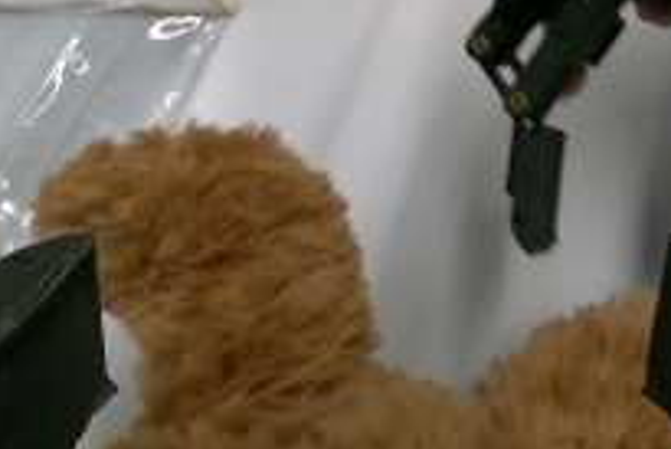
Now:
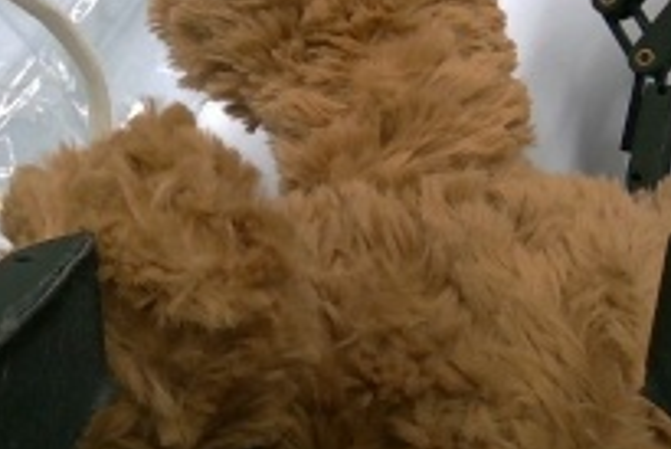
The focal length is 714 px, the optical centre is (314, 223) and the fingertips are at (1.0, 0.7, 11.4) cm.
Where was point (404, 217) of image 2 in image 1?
out of view
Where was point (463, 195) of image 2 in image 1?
[288, 438]
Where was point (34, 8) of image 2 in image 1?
out of view
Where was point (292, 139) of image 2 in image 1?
[152, 366]
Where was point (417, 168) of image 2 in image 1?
[251, 408]
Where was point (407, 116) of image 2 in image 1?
[244, 355]
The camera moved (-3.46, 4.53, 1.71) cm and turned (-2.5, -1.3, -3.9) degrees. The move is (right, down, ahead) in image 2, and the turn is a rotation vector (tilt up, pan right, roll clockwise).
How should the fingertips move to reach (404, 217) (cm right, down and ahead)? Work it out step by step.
Same point in image 1: out of view, so can't triangulate
Depth ≈ 13.3 cm
Right of the camera = (x - centre x) * depth / focal length = (404 - 314) * 13.3 / 714 = 1.7 cm
Down from the camera = (y - centre y) * depth / focal length = (217 - 223) * 13.3 / 714 = -0.1 cm
From the fingertips = (right, down, depth) - fingertips = (1.7, -0.1, 13.3) - (1.0, 0.7, 11.4) = (0.7, -0.8, 1.9) cm
Would closing now pinch that exact spot? no
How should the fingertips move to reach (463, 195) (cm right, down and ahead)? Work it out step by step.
Same point in image 1: (288, 438)
Lens distortion: small
Corrected for the turn = (288, 438) rotated by (2.5, 1.3, 3.9) degrees = (291, 403)
Parallax in y = 403 - 195 = 208 px
Pixels from centre = 403 - 223 = 180 px
Depth = (focal length * move down - pixels from centre * move ahead) / parallax = (714 * 4.53 - 180 * 1.71) / 208 = (3234.42 - 307.8) / 208 = 2926.62 / 208 = 14.1 cm
Right of the camera = (x - centre x) * depth / focal length = (463 - 314) * 14.1 / 714 = 2.9 cm
Down from the camera = (y - centre y) * depth / focal length = (195 - 223) * 14.1 / 714 = -0.6 cm
From the fingertips = (right, down, depth) - fingertips = (2.9, -0.6, 14.1) - (1.0, 0.7, 11.4) = (1.9, -1.3, 2.7) cm
Would closing now pinch that exact spot? no
